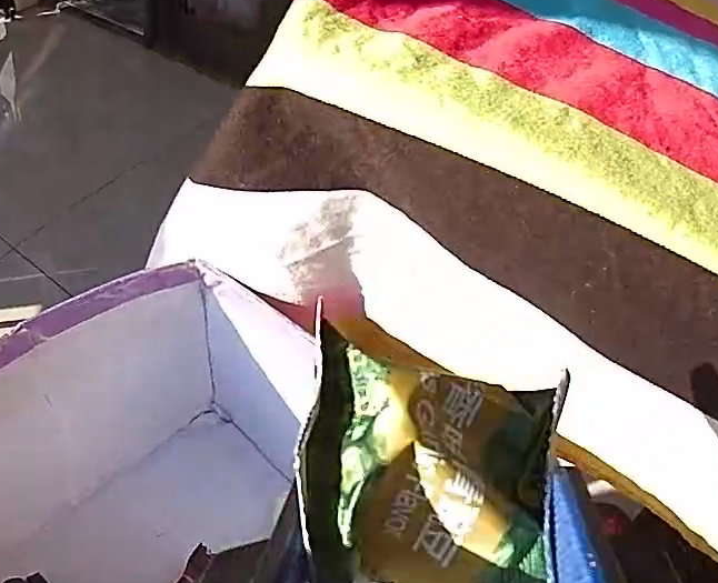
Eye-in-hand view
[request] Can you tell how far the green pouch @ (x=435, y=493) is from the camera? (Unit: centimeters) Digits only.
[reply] 10.4
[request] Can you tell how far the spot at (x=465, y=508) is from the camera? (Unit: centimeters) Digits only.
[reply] 10.4
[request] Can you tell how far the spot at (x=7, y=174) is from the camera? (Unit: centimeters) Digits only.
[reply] 119.5
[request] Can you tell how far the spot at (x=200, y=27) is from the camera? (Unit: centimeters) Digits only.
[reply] 151.0
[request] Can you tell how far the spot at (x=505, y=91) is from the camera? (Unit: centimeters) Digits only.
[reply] 20.7
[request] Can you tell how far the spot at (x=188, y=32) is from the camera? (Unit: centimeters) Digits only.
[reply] 152.1
